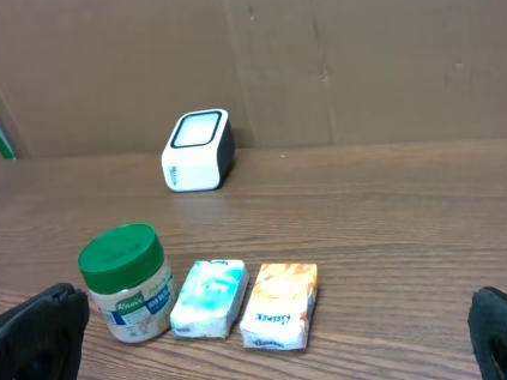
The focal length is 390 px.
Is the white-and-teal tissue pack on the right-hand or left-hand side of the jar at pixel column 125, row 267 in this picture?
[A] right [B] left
A
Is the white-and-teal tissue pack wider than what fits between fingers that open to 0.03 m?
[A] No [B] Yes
B
